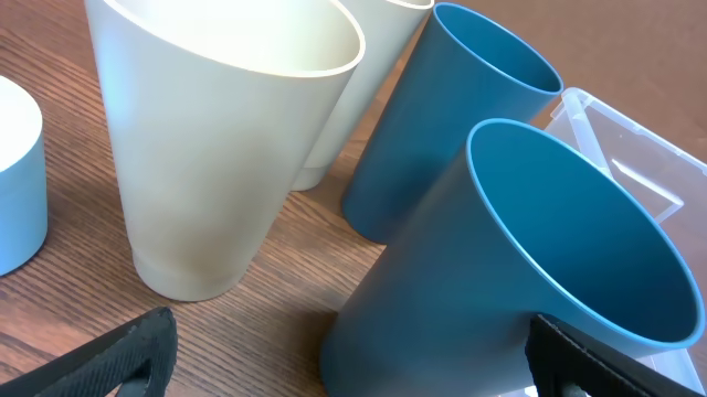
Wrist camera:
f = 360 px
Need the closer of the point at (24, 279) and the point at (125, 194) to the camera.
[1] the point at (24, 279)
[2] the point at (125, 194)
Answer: 2
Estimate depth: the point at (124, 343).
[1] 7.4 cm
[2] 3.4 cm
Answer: 1
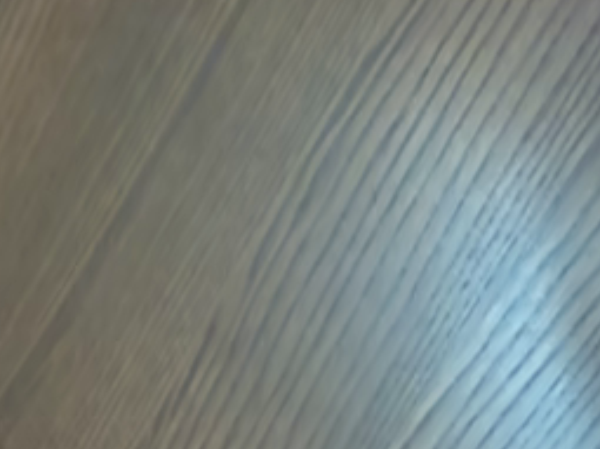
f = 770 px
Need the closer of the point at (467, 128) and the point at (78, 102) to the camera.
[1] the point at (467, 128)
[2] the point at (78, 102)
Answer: 1
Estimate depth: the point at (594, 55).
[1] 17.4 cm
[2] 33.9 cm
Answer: 2
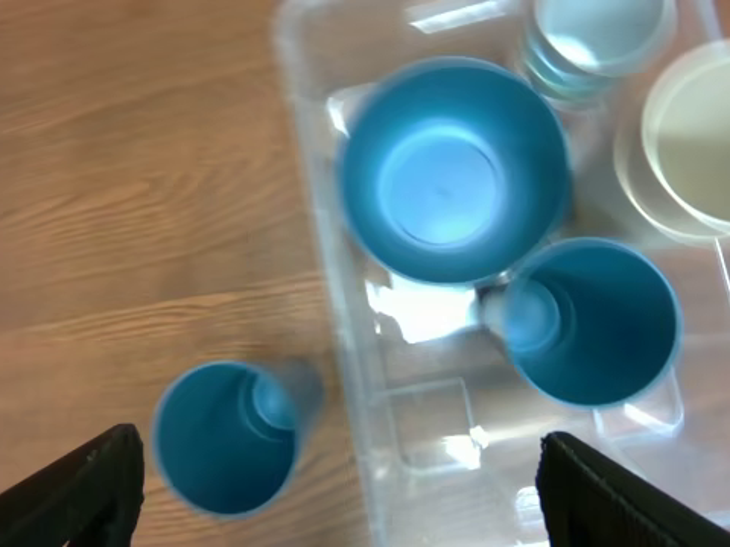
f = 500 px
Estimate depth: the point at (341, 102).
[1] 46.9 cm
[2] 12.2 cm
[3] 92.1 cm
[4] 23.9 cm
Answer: 1
